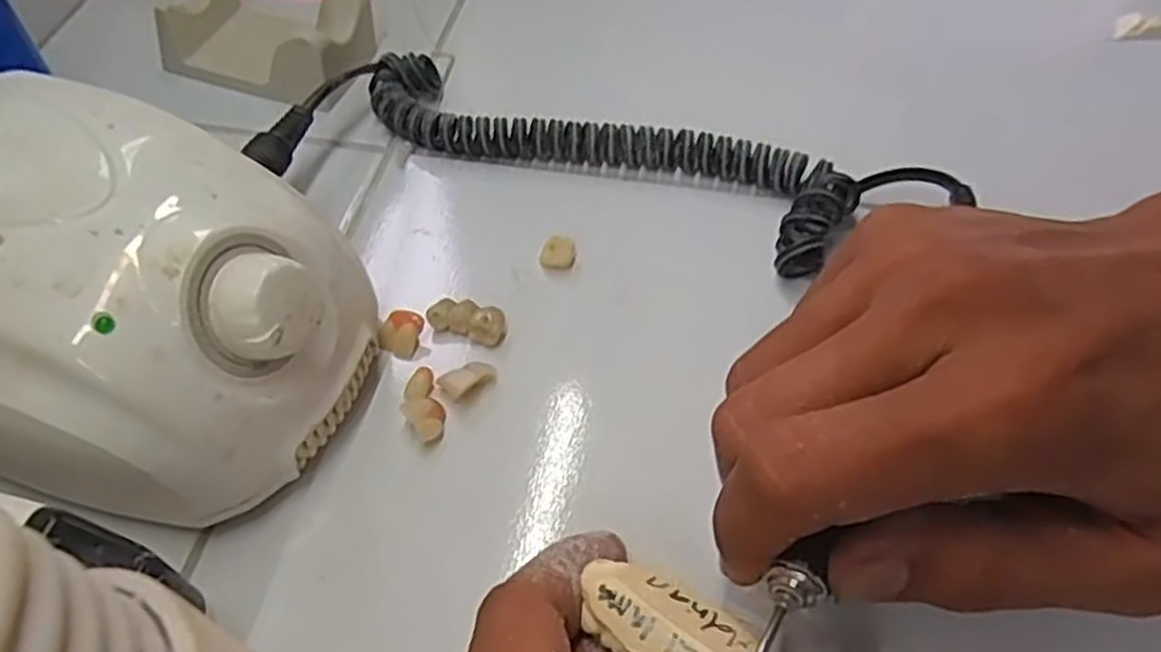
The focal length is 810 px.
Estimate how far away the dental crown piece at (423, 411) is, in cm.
25.9
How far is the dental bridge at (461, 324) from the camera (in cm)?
27.6
